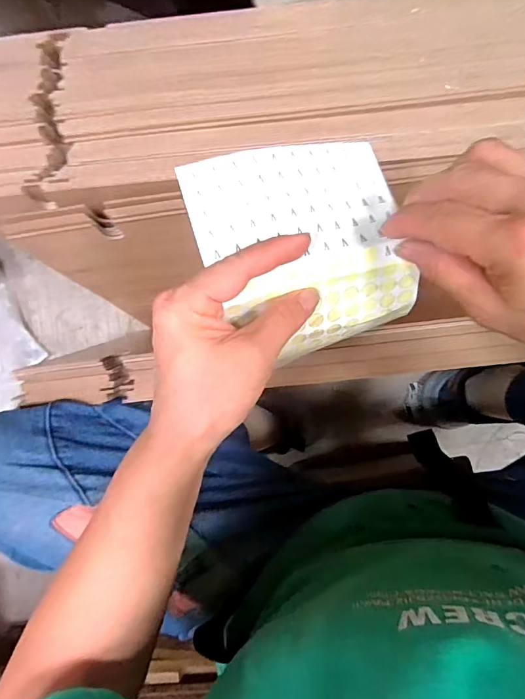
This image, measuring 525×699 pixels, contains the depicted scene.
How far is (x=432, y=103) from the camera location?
1.238 feet

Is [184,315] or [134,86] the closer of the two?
[184,315]

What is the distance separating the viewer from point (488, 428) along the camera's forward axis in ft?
2.46

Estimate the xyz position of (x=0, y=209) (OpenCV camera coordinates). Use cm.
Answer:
(-26.0, -14.1, 45.9)

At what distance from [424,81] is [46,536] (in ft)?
1.65

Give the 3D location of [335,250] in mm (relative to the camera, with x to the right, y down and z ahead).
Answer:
(41, -56, 248)

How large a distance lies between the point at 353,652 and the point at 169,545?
11.3 centimetres

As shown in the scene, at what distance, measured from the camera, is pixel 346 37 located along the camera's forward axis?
1.279 feet

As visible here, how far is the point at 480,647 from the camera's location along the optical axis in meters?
0.20

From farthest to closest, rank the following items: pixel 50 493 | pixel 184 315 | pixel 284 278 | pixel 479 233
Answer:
pixel 50 493, pixel 284 278, pixel 184 315, pixel 479 233

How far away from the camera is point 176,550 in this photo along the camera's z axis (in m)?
0.27

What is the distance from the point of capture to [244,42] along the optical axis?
15.75 inches

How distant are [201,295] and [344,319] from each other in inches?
3.89

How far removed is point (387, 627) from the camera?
21.6cm

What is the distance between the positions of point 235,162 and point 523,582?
0.28 metres

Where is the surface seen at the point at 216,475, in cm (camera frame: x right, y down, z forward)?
(-4.4, 12.2, 44.6)

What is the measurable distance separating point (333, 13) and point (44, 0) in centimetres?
68.3

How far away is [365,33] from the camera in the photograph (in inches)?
15.25

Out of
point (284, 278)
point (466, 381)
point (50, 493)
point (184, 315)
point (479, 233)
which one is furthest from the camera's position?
point (466, 381)

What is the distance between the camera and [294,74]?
0.40 meters

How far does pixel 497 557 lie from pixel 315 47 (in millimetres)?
428

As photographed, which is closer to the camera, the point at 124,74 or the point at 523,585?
the point at 523,585

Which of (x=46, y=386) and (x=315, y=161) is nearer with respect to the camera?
(x=315, y=161)
